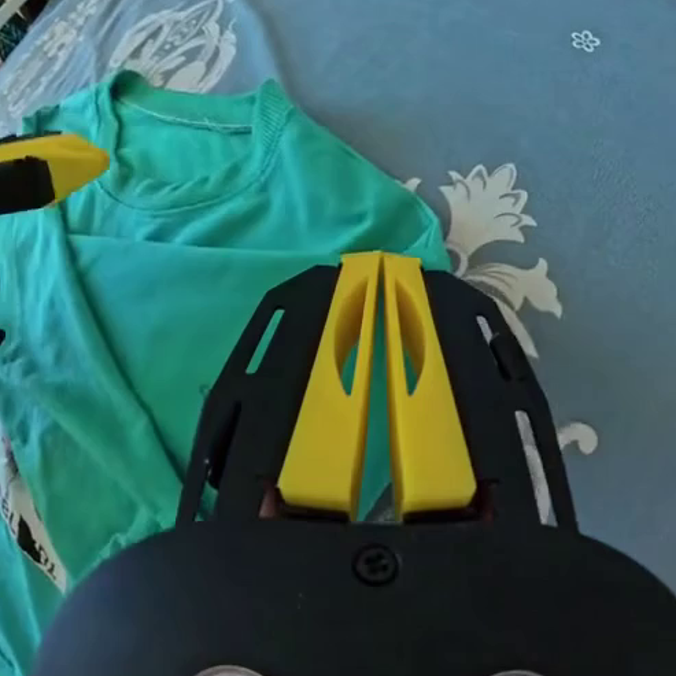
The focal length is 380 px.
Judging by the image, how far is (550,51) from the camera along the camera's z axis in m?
0.21

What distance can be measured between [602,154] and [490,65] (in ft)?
0.36

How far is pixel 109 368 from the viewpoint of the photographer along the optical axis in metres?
0.26

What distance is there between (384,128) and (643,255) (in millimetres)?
196

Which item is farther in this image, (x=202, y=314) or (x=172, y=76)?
(x=172, y=76)

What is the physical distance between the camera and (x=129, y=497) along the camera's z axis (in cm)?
24.5

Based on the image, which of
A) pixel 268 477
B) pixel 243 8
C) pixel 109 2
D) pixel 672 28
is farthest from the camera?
pixel 109 2

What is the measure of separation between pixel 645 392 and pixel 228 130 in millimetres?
355

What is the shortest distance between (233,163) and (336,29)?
0.16m

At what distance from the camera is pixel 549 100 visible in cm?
20.7

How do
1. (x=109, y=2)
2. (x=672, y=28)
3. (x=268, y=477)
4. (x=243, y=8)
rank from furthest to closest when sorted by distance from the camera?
(x=109, y=2) → (x=243, y=8) → (x=672, y=28) → (x=268, y=477)

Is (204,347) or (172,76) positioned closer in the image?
(204,347)

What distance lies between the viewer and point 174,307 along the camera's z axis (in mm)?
260

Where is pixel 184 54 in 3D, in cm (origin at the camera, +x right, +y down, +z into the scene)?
(-18.0, -30.2, 33.0)

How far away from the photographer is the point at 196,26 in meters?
0.33

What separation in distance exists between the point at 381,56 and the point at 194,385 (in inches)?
11.28

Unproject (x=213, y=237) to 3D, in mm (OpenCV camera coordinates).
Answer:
(-91, -70, 264)

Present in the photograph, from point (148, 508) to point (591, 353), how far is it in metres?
0.30

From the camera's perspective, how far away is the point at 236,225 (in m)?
0.26

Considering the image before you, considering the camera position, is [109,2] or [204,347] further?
[109,2]

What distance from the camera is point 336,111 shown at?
25.7 cm

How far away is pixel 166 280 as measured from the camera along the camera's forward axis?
264mm

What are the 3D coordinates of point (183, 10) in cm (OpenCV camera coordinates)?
(-21.4, -40.3, 35.2)
